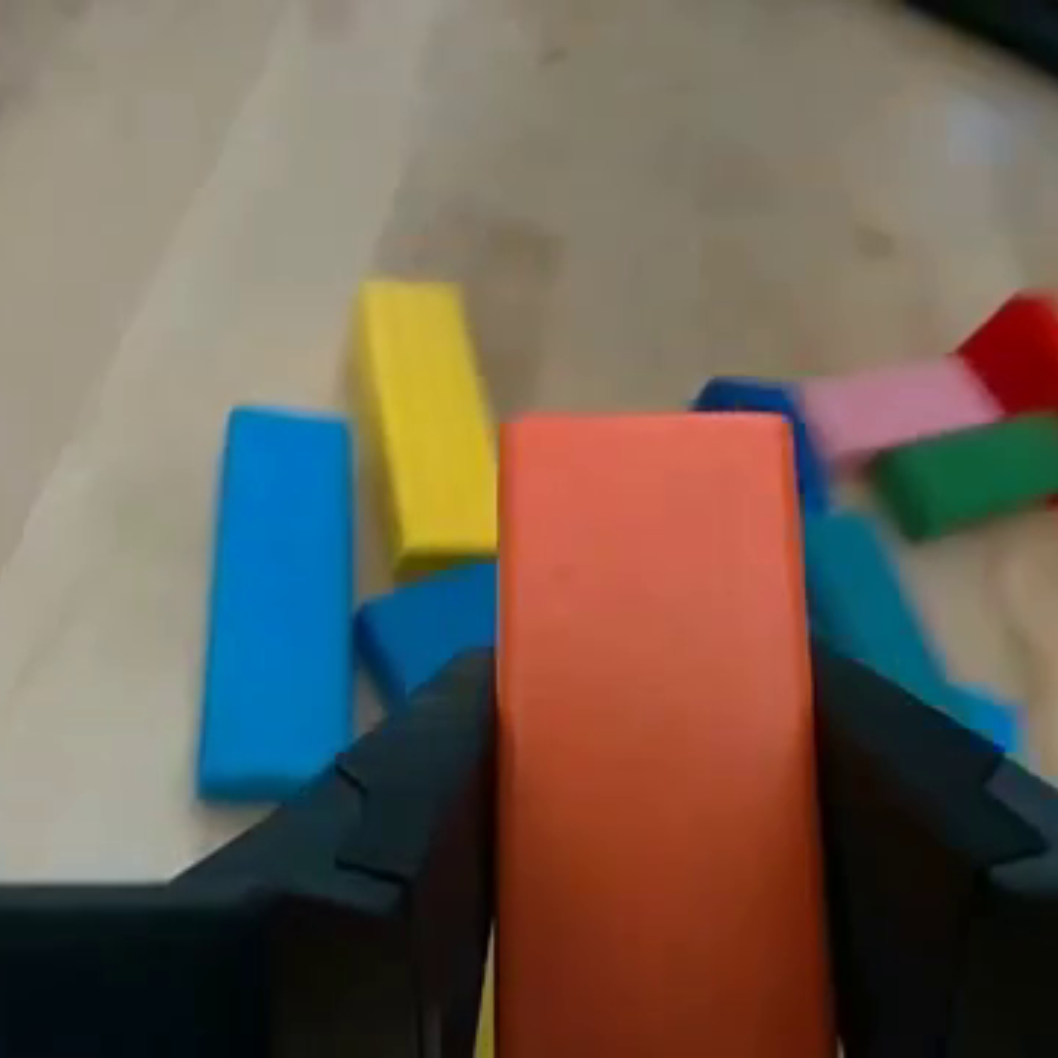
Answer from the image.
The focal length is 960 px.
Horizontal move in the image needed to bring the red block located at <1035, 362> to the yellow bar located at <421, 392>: left.
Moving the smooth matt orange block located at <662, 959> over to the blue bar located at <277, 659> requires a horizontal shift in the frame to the left.
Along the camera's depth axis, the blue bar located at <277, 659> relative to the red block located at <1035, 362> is closer.
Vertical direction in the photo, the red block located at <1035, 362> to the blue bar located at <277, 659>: down.
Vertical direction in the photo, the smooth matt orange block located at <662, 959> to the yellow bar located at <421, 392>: up.
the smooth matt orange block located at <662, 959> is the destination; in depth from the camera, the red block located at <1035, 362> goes closer
